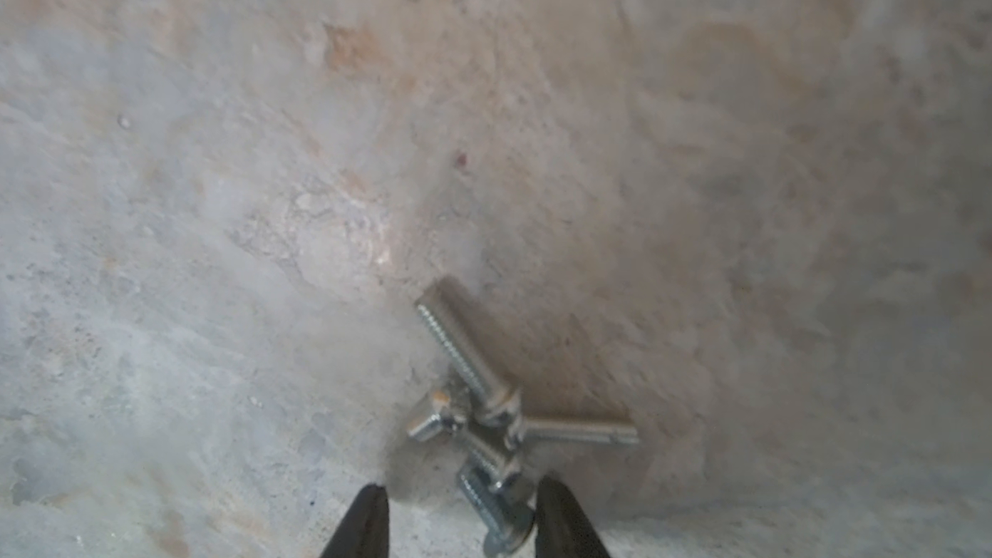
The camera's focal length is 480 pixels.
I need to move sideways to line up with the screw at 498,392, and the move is 6 millimeters to the right.
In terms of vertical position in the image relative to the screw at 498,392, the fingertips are further down.
